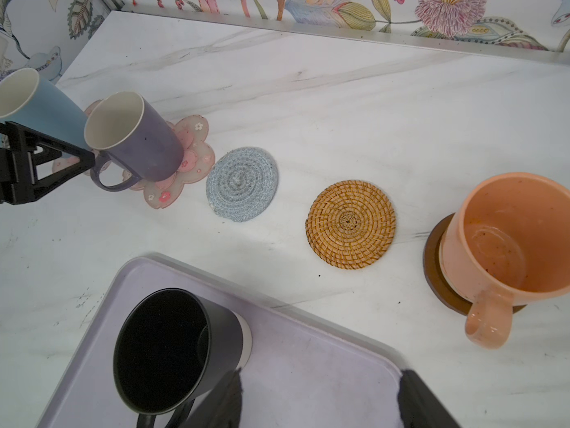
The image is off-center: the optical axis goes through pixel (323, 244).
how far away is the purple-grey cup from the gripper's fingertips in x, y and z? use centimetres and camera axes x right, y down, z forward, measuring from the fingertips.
[-22.9, -16.3, 23.8]
